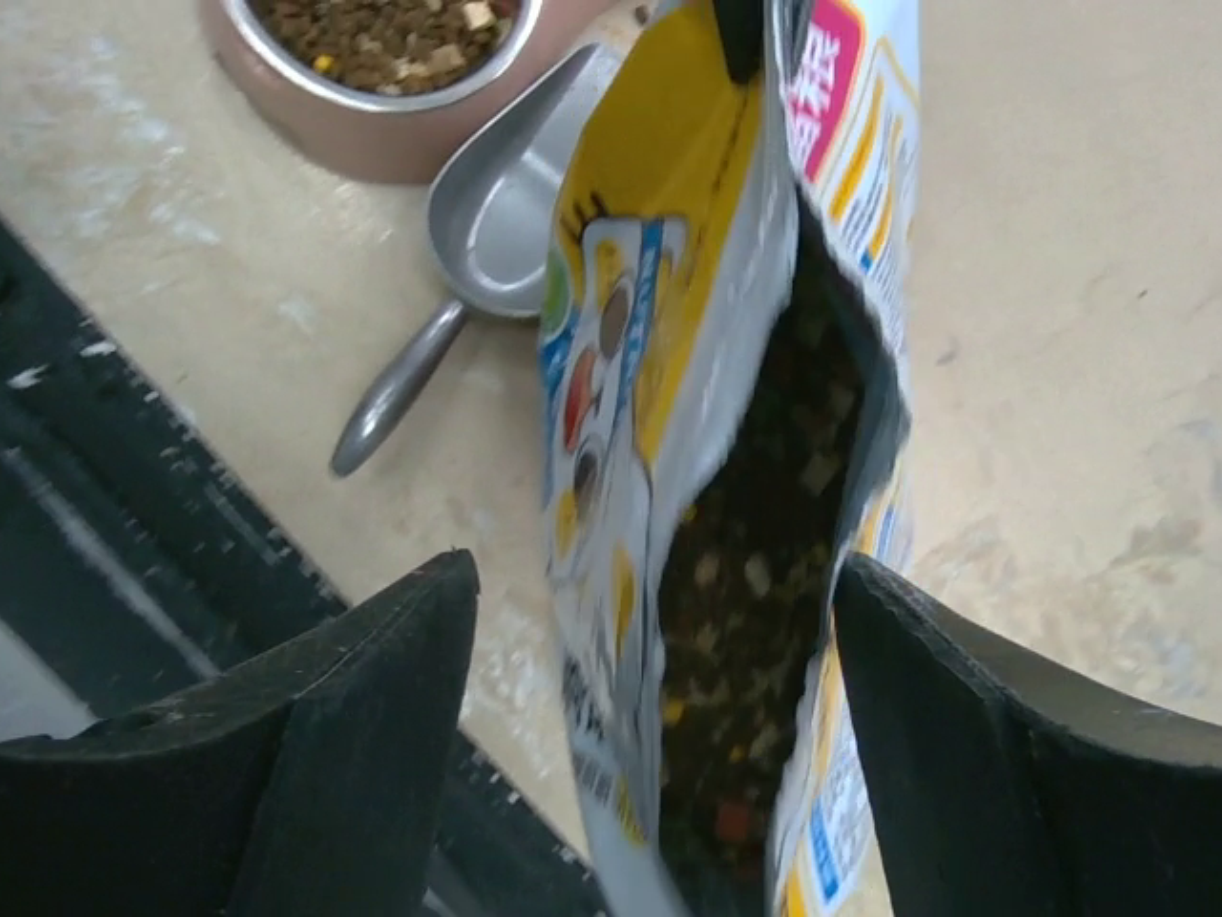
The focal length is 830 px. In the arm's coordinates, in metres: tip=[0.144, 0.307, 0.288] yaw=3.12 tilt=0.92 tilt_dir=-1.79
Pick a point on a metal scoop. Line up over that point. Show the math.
Metal scoop: pixel (493, 191)
Where the gripper would land: (514, 565)
Offset right in the picture ≈ -0.016 m
Offset up in the picture ≈ 0.184 m
Picture right, in the arm's axes = (cos(yaw), sin(yaw)) = (cos(3.12), sin(3.12)) = (-1.000, 0.022)
Picture up, in the arm's axes = (-sin(yaw), cos(yaw)) = (-0.022, -1.000)
Move = offset right × picture right + offset up × picture up = -0.016 × (-1.000, 0.022) + 0.184 × (-0.022, -1.000) = (0.012, -0.184) m
New position = tip + move = (0.144, 0.307) + (0.012, -0.184) = (0.156, 0.123) m
Distance to move = √(0.012² + (-0.184)²) = 0.184 m
Lined up before moving (within 0.02 m)? 0.184 ≥ 0.02, so no
